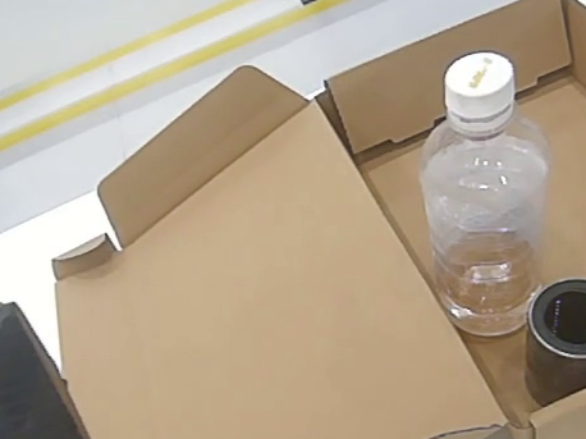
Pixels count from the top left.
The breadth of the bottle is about 6.0 centimetres.
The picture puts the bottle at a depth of 29.3 centimetres.
